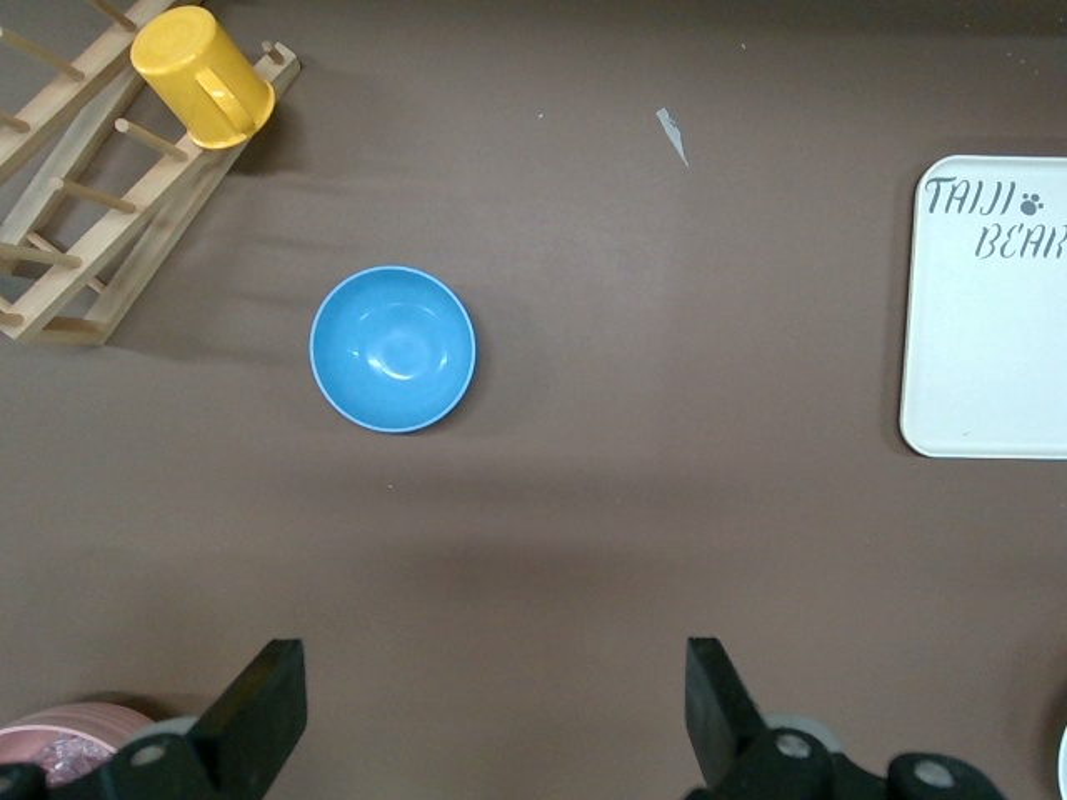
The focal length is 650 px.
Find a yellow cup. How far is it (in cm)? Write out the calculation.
Location: (184, 54)
Edges: (167, 105), (237, 49)
Size in the image = √((237 - 167)² + (105 - 49)²) = 90 px
Real size ≈ 6.6 cm
Distance from the camera = focal length × real size / size in the image = 650 × 6.6 / 90 = 47.7 cm
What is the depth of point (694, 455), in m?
0.58
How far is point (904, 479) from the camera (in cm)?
58.8
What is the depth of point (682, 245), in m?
0.57
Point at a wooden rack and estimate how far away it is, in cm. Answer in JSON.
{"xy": [87, 99], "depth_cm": 51.2}
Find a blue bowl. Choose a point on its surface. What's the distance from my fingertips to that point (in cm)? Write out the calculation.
Where the fingertips would meet: pixel (498, 651), depth ≈ 16.4 cm
Blue bowl: pixel (390, 332), depth ≈ 55.8 cm
Forward = object depth - fingertip depth = 55.8 - 16.4 = 39.4 cm
Right of the fingertips ≈ -11.7 cm
Down from the fingertips ≈ -12.7 cm
Total distance = √(forward² + right² + down²) = √(39.4² + (-11.7)² + (-12.7)²) = 43.0 cm
